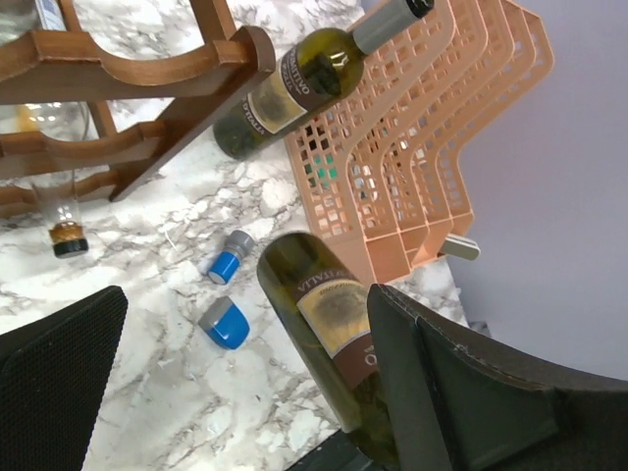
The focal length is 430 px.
**Question:** After turning the image a quarter turn clockwise, would the wine bottle located at (x=318, y=74) sit below or above the blue cap located at (x=223, y=321)?
(1) above (2) below
**Answer:** 2

**Question:** Should a planner that only sees the right half of the picture be able to grasp the wine rack located at (x=49, y=66)?
(1) no (2) yes
**Answer:** 1

**Question:** If x increases rightward in the image, is the image x of the blue cap located at (x=223, y=321) minus the image x of the wine bottle located at (x=318, y=74) positive or negative?
(1) positive (2) negative
**Answer:** 2

**Question:** Starting at the middle of the photo, does the path to the wine rack located at (x=49, y=66) head away from or towards the right border?
(1) towards (2) away from
**Answer:** 2

